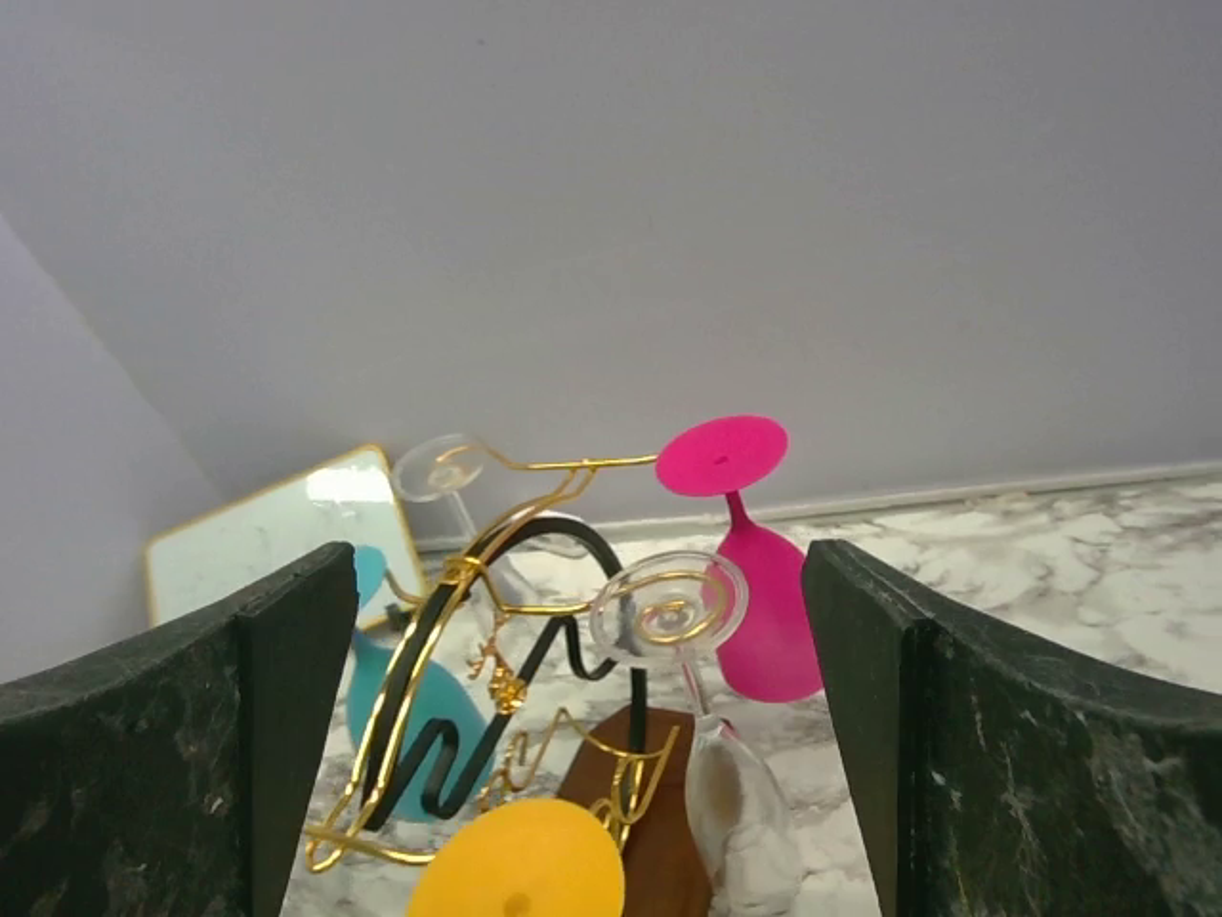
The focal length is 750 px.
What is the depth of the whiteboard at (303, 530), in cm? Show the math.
Real span ≈ 30.6 cm
Endpoints: (145, 550), (403, 518)
Span in the image = √((403 - 145)² + (550 - 518)²) = 260 px
Distance = focal length × real span / span in the image = 750 × 30.6 / 260 = 88.3 cm
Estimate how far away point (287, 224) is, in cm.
72.2
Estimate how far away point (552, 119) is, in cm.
61.4
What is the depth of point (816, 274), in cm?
64.6
